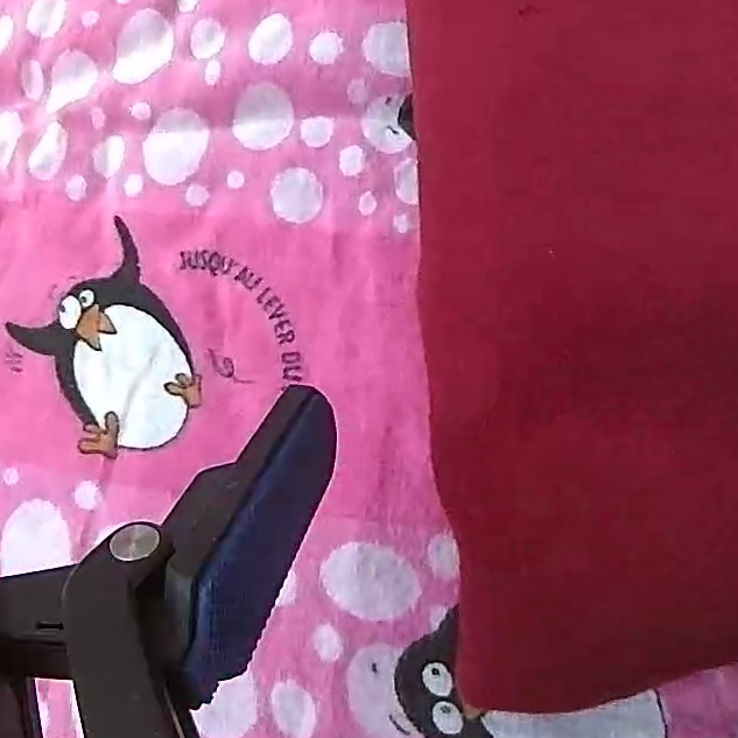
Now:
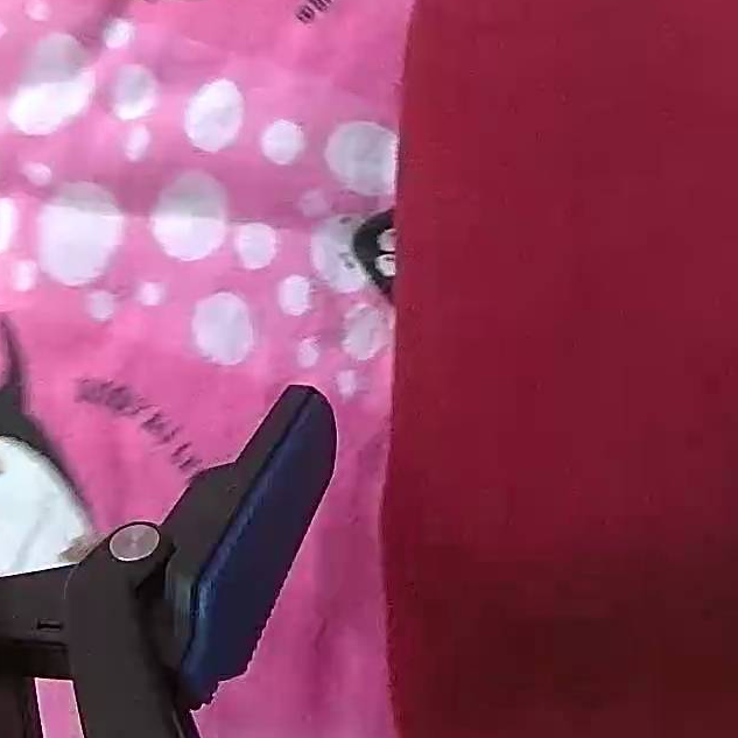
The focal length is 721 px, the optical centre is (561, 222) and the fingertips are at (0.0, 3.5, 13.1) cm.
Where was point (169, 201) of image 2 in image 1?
[244, 110]
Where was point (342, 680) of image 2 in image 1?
[405, 476]
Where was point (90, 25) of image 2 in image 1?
out of view
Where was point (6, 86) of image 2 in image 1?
[106, 58]
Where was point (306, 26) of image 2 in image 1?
out of view
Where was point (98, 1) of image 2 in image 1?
out of view
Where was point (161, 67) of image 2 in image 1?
[225, 16]
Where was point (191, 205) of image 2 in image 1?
[264, 112]
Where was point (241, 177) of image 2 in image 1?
[297, 80]
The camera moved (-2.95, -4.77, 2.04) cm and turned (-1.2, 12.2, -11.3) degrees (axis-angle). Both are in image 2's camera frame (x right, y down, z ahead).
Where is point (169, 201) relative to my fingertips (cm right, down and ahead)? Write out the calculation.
Same point in image 1: (244, 110)
Lens distortion: too large to triangulate
Depth: about 13.3 cm
Right of the camera: about -8.1 cm
Down from the camera: about -0.4 cm
From the fingertips = (right, down, depth) - fingertips = (-8.1, -0.4, 13.3) - (0.0, 3.5, 13.1) = (-8.1, -3.9, 0.2) cm
Between the fingers? no
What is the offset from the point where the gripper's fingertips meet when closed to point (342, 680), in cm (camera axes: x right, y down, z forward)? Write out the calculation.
Same point in image 1: (405, 476)
Lens distortion: too large to triangulate
Depth: about 11.2 cm
Right of the camera: about -4.2 cm
Down from the camera: about 8.7 cm
From the fingertips = (right, down, depth) - fingertips = (-4.2, 8.7, 11.2) - (0.0, 3.5, 13.1) = (-4.2, 5.2, -1.9) cm
Between the fingers? no
